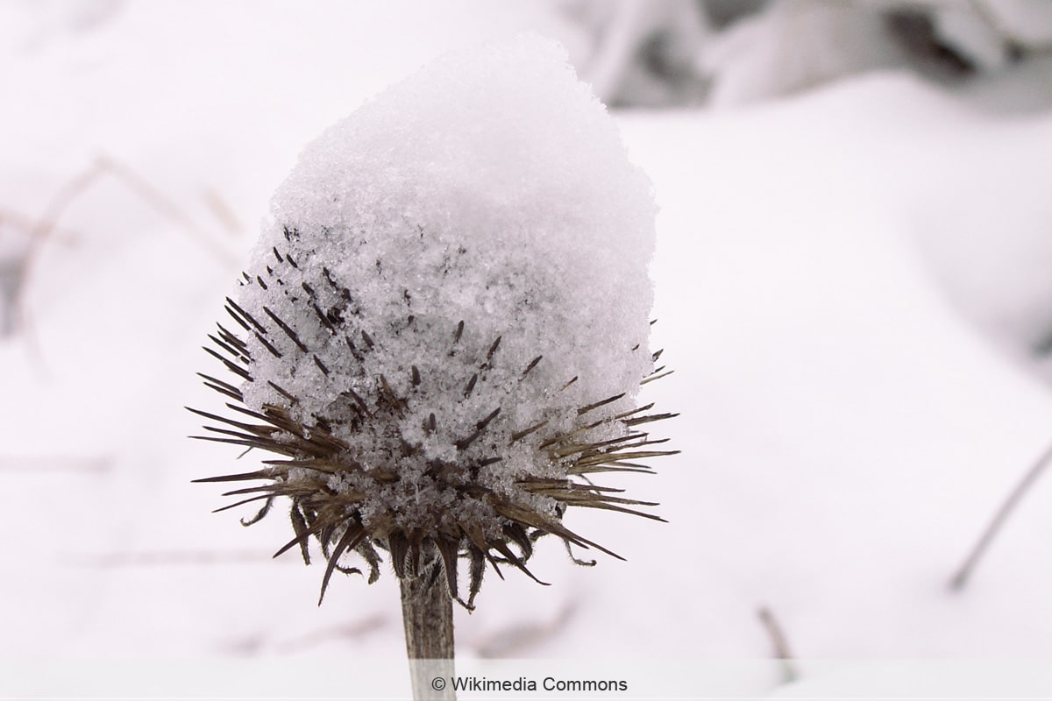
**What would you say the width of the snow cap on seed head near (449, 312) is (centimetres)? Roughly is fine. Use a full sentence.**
The snow cap on seed head near (449, 312) measures 3 centimetres across.

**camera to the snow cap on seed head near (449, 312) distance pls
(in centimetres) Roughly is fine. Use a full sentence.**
Measured from the camera, the snow cap on seed head near (449, 312) is 9 centimetres away.

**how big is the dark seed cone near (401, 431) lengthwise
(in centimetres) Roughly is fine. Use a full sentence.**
The maximum extent of the dark seed cone near (401, 431) is roughly 4 centimetres.

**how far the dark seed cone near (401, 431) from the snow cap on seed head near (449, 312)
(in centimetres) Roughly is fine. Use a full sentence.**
The real-world distance between the dark seed cone near (401, 431) and the snow cap on seed head near (449, 312) is approximately 1 centimetre.

